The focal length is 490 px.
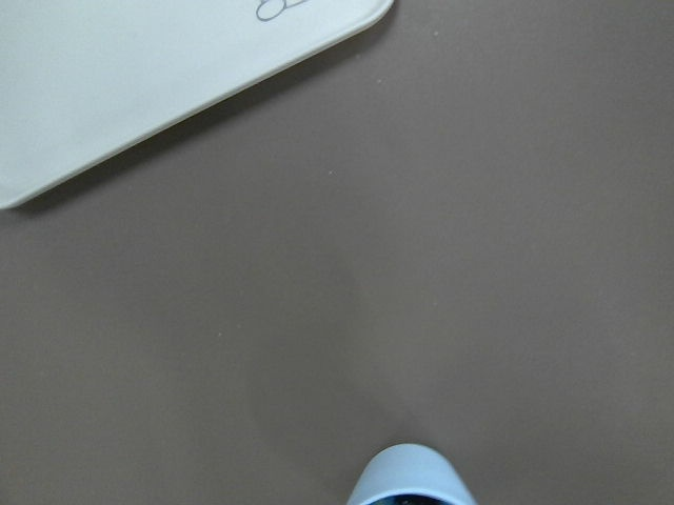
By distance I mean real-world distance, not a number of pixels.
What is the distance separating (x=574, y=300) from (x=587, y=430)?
0.073 metres

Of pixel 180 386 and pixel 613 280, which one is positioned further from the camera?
pixel 180 386

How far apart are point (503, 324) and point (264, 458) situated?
0.529 ft

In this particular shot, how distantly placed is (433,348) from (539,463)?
0.086 m

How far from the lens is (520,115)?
0.913 ft

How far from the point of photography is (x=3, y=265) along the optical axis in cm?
31.4

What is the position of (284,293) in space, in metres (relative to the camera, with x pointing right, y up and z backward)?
(-0.032, -0.025, -0.292)

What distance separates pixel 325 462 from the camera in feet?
0.941

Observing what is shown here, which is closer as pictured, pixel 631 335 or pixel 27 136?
pixel 631 335

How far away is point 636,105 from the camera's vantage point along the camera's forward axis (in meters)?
0.271

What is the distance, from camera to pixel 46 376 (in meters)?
0.309

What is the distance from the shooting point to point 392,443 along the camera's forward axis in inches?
11.13

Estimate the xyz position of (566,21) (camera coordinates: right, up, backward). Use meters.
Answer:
(0.130, 0.131, -0.277)

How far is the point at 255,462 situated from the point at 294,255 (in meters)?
0.127

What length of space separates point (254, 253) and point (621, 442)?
23.4 cm

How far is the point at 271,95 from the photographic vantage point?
0.972 ft

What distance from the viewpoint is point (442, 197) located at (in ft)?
0.927

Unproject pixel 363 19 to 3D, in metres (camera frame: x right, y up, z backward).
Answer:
(0.015, 0.136, -0.285)

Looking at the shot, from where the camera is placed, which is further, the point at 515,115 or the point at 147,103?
the point at 147,103

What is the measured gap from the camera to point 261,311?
0.294 meters

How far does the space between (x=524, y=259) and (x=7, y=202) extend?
318mm
